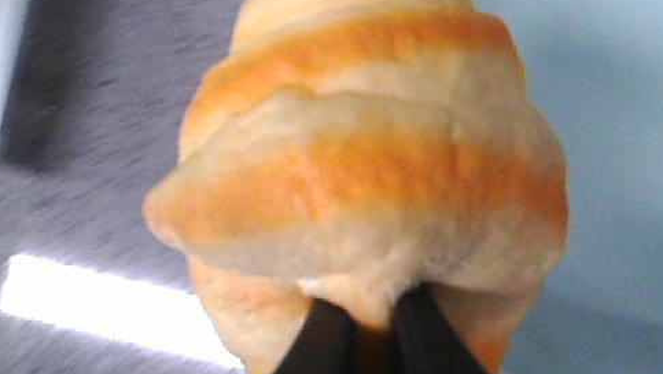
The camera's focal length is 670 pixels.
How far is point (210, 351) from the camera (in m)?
0.262
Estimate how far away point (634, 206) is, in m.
0.255
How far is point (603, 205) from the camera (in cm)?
25.5
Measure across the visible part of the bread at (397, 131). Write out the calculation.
Real size ~ 6.9 cm
Edge pixels: (181, 250), (521, 64)
Size in pixels = sqrt((521 - 181)**2 + (250 - 64)**2) = 388 px
